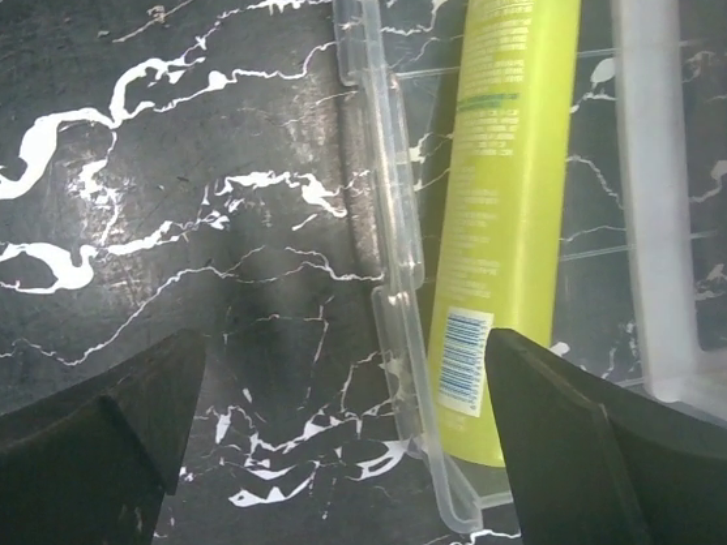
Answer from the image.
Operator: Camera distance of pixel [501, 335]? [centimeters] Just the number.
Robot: 13.6
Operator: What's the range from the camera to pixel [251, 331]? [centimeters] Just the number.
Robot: 22.8
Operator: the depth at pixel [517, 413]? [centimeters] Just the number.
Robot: 12.2
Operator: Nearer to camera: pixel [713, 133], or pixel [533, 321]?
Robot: pixel [533, 321]
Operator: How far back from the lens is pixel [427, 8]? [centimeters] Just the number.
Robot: 22.6
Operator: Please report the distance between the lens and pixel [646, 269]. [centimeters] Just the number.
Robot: 25.6
